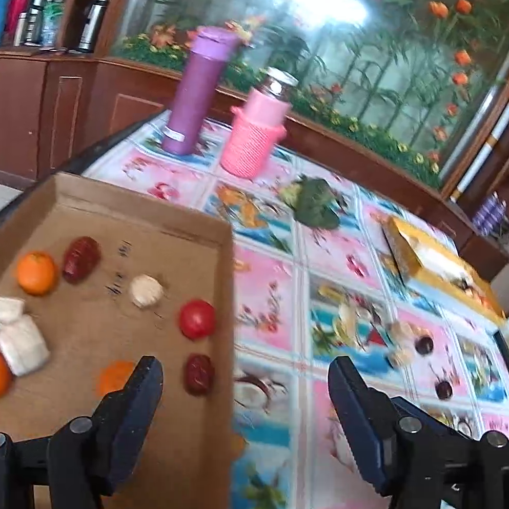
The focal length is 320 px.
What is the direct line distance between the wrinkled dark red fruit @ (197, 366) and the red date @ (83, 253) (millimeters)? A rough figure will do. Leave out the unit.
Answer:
133
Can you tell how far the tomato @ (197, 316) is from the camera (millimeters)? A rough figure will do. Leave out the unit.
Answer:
243
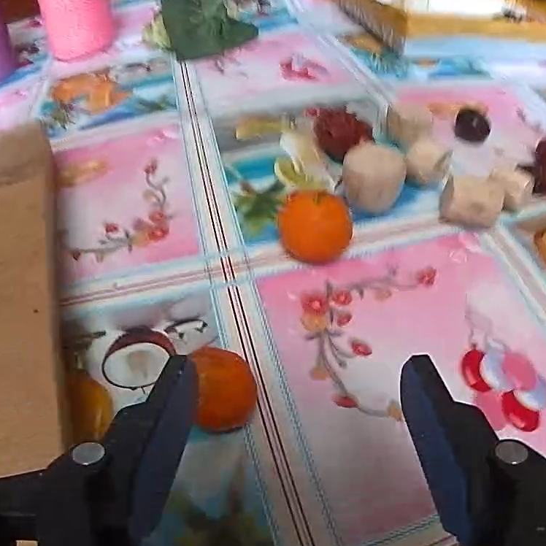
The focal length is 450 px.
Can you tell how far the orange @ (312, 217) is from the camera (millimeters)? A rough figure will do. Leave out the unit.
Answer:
206
